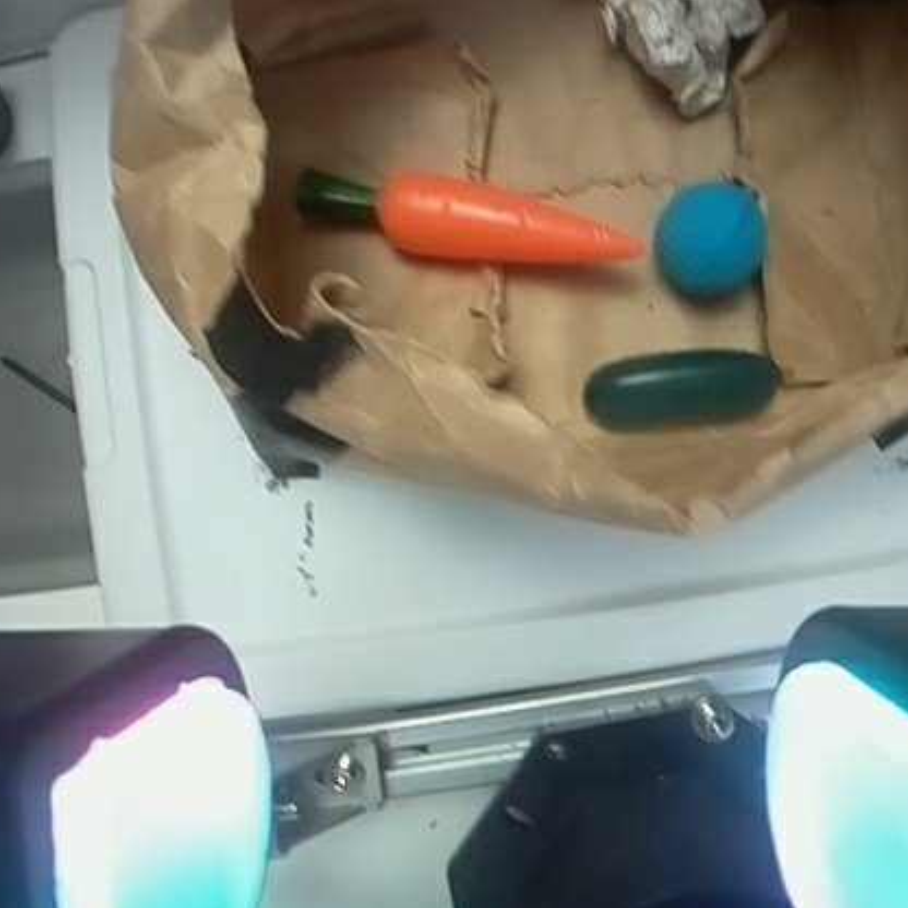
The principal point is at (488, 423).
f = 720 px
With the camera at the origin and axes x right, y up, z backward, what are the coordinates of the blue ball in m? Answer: (0.076, 0.065, -0.244)
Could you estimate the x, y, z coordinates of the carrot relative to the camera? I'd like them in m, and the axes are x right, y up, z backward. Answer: (-0.016, 0.073, -0.254)
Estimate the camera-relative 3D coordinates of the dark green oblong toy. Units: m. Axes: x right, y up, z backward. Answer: (0.068, 0.014, -0.252)
